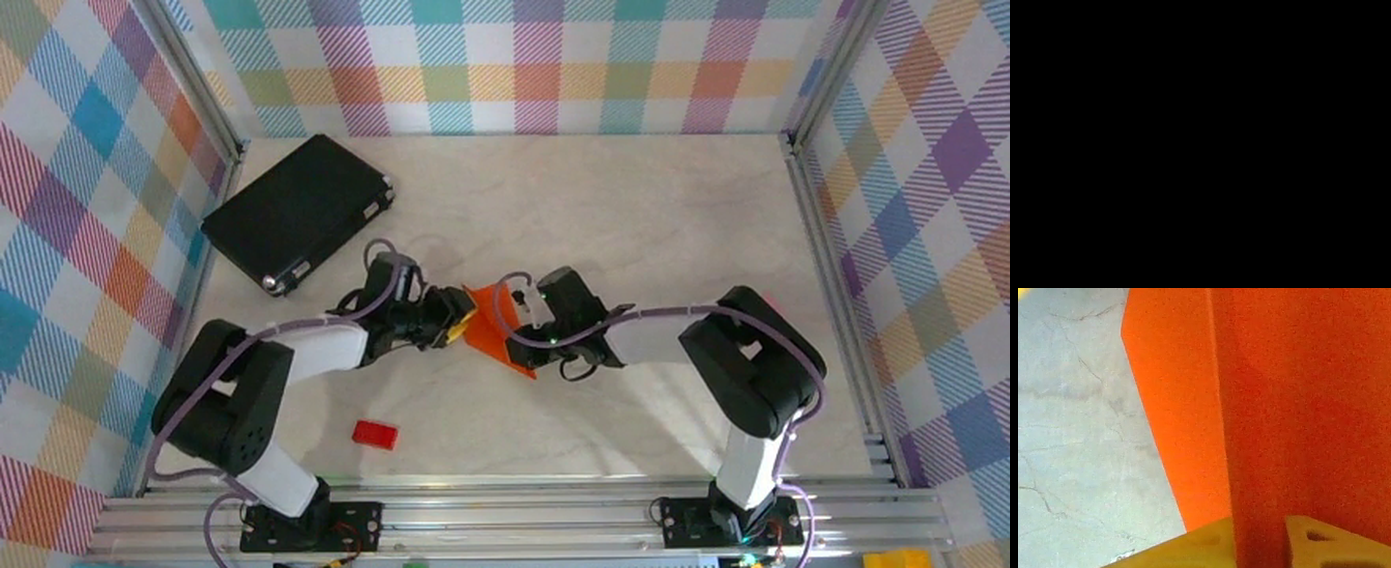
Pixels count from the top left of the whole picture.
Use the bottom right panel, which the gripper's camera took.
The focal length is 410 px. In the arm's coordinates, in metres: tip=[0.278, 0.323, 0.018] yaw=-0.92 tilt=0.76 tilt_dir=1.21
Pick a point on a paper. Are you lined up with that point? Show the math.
Paper: at (1334, 343)
Where the gripper would land if it went straight down: (1263, 539)
Gap right in the picture ≈ 0.018 m
Gap up in the picture ≈ 0.044 m
Picture right, in the arm's axes = (cos(yaw), sin(yaw)) = (cos(-0.92), sin(-0.92)) = (0.606, -0.796)
Picture up, in the arm's axes = (-sin(yaw), cos(yaw)) = (0.796, 0.606)
Move = gap right × picture right + gap up × picture up = 0.018 × (0.606, -0.796) + 0.044 × (0.796, 0.606) = (0.046, 0.012) m
Target = tip + move = (0.278, 0.323) + (0.046, 0.012) = (0.324, 0.335) m
Distance to move = √(0.046² + 0.012²) = 0.048 m
Lined up (within 0.02 m)? 0.048 ≥ 0.02, so no
